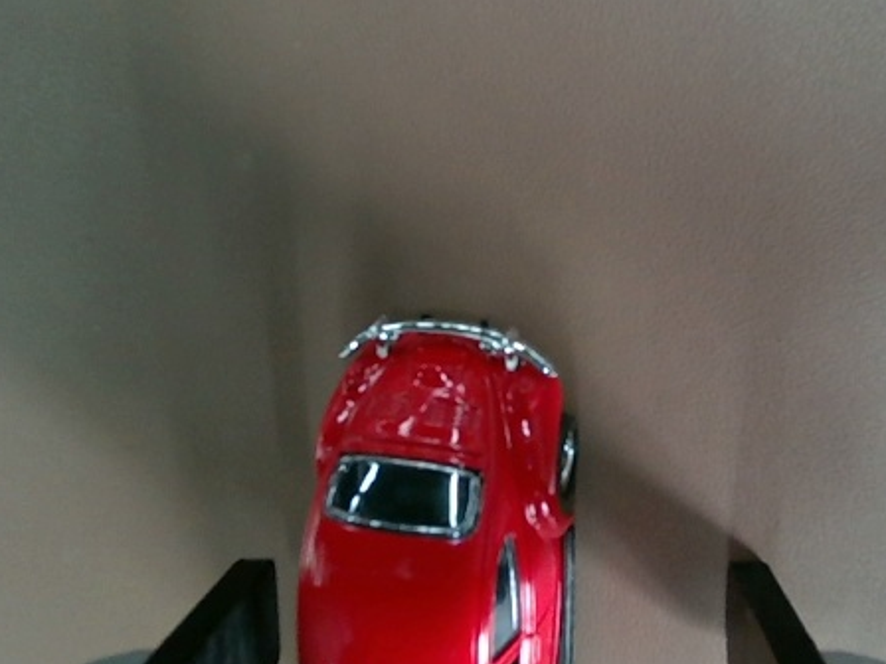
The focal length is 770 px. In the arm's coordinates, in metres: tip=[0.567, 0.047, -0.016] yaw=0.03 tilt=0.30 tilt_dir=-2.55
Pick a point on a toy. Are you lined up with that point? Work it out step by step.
Toy: at (436, 564)
Going straight down, the gripper lands at: (501, 574)
Gap right in the picture ≈ 0.003 m
Gap up in the picture ≈ 0.029 m
Picture right, in the arm's axes = (cos(yaw), sin(yaw)) = (cos(0.03), sin(0.03)) = (1.000, 0.030)
Picture up, in the arm's axes = (-sin(yaw), cos(yaw)) = (-0.030, 1.000)
Move = gap right × picture right + gap up × picture up = 0.003 × (1.000, 0.030) + 0.029 × (-0.030, 1.000) = (0.002, 0.029) m
Target = tip + move = (0.567, 0.047) + (0.002, 0.029) = (0.569, 0.076) m
Distance to move = √(0.002² + 0.029²) = 0.029 m
Lined up (within 0.02 m)? 0.029 ≥ 0.02, so no
